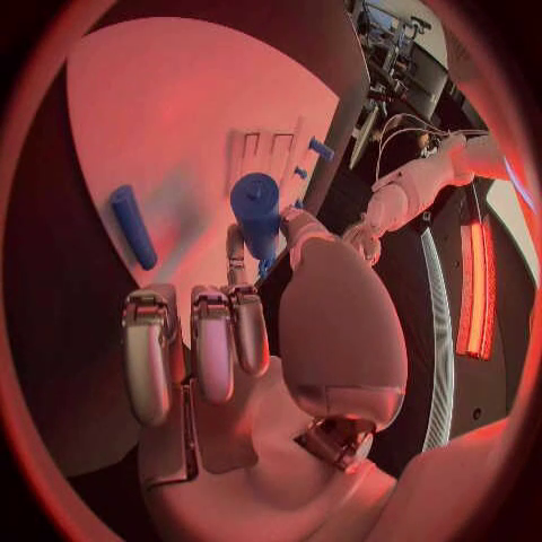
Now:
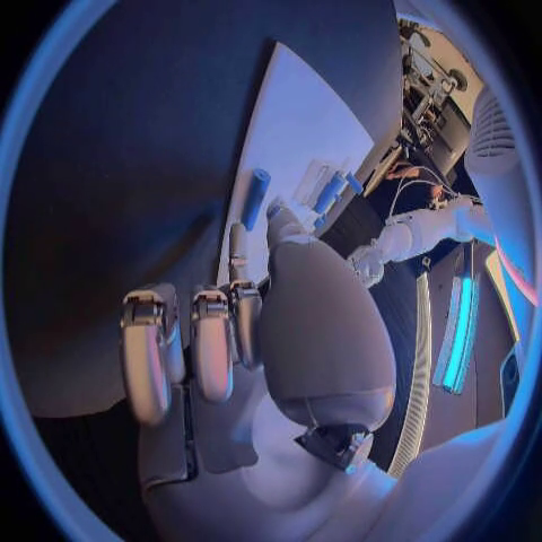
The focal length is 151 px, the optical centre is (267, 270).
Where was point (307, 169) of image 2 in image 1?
[227, 153]
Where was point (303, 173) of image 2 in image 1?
[220, 161]
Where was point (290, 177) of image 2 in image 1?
[199, 175]
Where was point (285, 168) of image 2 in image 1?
[178, 169]
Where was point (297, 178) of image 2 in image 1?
[215, 172]
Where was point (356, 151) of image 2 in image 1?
[311, 110]
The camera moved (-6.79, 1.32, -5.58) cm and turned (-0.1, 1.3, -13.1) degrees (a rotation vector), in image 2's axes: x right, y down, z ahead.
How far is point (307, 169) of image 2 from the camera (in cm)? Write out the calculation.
Match in image 1: (227, 153)
Lens distortion: too large to triangulate
Depth by eye ≈ 16.9 cm
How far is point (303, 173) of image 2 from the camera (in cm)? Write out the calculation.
Match in image 1: (220, 161)
Lens distortion: too large to triangulate
Depth by eye ≈ 16.8 cm
